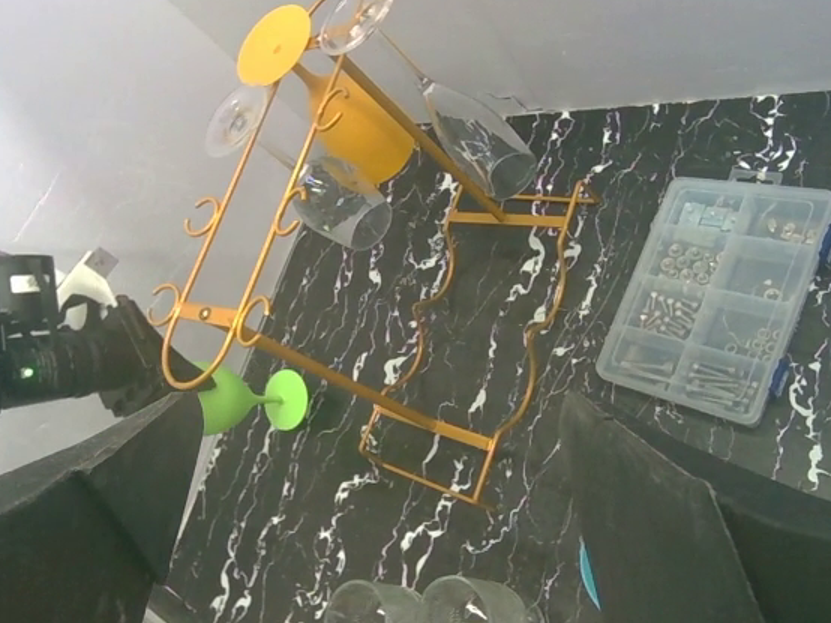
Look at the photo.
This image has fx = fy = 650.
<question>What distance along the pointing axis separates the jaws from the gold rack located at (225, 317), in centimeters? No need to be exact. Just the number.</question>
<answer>20</answer>
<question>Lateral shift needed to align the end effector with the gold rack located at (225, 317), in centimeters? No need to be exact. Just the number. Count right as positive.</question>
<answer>-10</answer>
